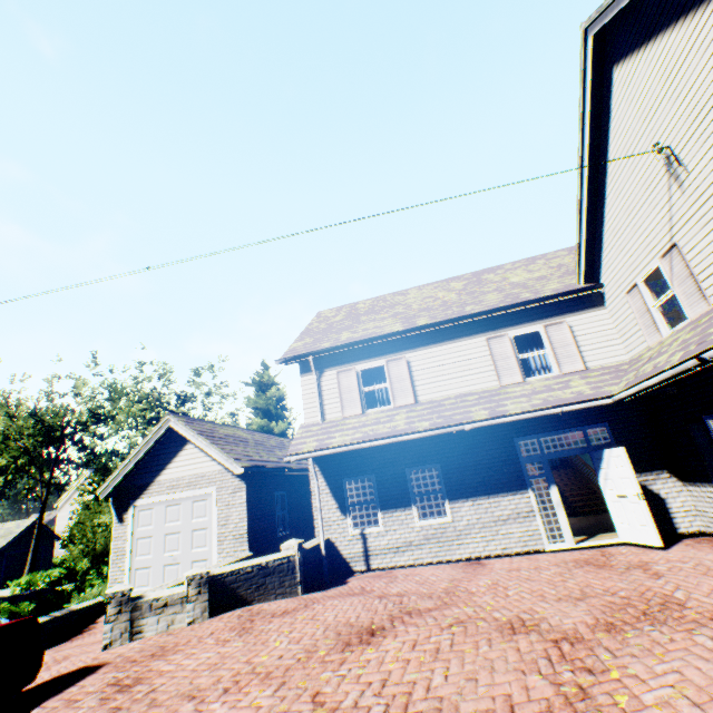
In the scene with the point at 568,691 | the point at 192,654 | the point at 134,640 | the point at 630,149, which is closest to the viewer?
the point at 568,691

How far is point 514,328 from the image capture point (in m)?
11.4

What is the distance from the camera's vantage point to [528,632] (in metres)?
4.74

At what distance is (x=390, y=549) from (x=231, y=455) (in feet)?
19.4

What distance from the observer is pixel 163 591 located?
23.3ft

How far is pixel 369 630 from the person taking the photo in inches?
215

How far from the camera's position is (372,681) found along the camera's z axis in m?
3.91

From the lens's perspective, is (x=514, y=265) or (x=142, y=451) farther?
(x=514, y=265)

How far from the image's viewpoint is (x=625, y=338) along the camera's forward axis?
33.4ft

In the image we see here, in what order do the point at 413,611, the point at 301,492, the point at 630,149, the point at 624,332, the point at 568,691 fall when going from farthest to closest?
the point at 301,492
the point at 624,332
the point at 630,149
the point at 413,611
the point at 568,691

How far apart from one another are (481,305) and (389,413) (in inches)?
190

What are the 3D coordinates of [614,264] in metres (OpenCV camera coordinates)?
(7.16, -2.55, 9.90)

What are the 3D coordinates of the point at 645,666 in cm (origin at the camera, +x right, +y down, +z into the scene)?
(292, 313, 360)

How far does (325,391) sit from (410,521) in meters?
4.85

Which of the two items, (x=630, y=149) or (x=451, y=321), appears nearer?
(x=630, y=149)

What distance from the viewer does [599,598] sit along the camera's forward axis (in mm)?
5723

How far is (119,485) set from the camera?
516 inches

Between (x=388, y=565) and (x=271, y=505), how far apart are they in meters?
5.16

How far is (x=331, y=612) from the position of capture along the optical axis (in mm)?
6590

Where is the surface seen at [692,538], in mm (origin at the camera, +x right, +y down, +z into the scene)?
(8252, 4475, 8758)

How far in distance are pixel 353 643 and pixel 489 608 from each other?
2385 mm

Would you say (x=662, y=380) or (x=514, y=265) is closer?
(x=662, y=380)

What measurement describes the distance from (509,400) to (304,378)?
6.69 meters
